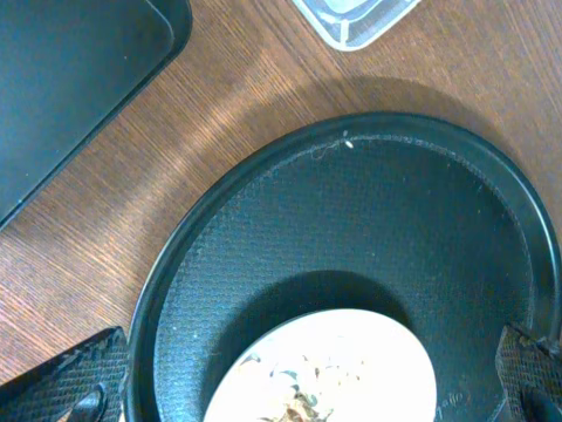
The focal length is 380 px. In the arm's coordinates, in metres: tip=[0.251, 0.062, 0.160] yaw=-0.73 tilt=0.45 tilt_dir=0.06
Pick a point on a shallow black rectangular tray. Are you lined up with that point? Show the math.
Shallow black rectangular tray: at (49, 60)
Going straight down, the gripper lands at: (233, 226)
Gap right in the image ~ -0.099 m
Gap up in the image ~ 0.100 m
Image right, in the arm's axes = (cos(yaw), sin(yaw)) = (cos(-0.73), sin(-0.73)) = (0.745, -0.667)
Image up, in the arm's axes = (-sin(yaw), cos(yaw)) = (0.667, 0.745)
Move = gap right * image right + gap up * image up = -0.099 * (0.745, -0.667) + 0.100 * (0.667, 0.745) = (-0.007, 0.141) m
Target = tip + move = (0.251, 0.062) + (-0.007, 0.141) = (0.244, 0.203) m
Distance to move = sqrt((-0.007)**2 + 0.141**2) = 0.141 m
Lined up (within 0.02 m)? 0.141 >= 0.02, so no
